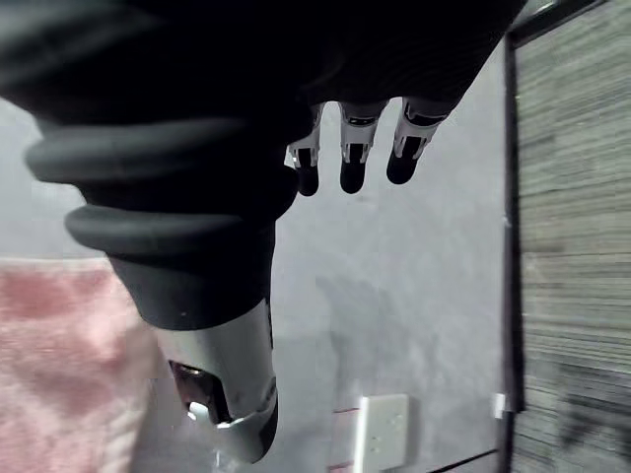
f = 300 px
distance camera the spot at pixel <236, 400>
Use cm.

7.3 centimetres, roughly.

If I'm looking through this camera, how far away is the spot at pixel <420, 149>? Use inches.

Somewhere near 5.7 inches.

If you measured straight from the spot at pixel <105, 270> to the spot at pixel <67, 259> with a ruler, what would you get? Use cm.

Around 2.4 centimetres.

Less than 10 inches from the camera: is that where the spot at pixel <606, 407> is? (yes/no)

No.

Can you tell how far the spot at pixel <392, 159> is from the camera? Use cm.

Roughly 15.7 centimetres.

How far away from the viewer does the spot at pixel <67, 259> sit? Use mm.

Depth: 210 millimetres.

